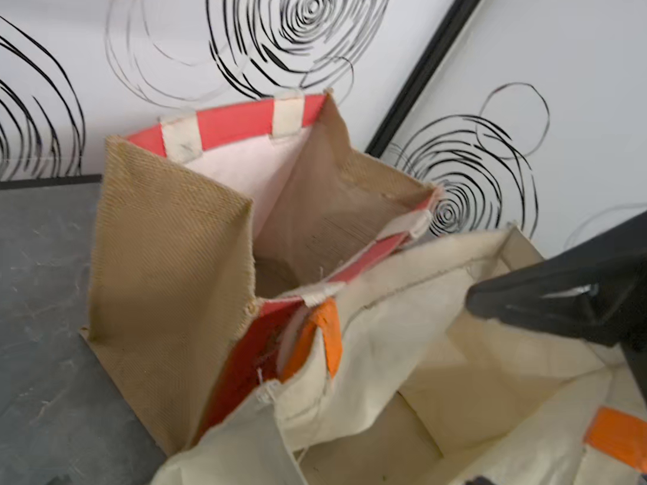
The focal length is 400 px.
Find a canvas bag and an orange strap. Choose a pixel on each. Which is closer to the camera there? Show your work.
Canvas bag: at (453, 398), depth ≈ 45.0 cm
Orange strap: at (618, 434), depth ≈ 28.5 cm
Compare the depths: 28.5 < 45.0
Closer to the camera: orange strap
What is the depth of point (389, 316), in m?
0.34
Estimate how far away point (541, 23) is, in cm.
63.2
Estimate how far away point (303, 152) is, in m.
0.42
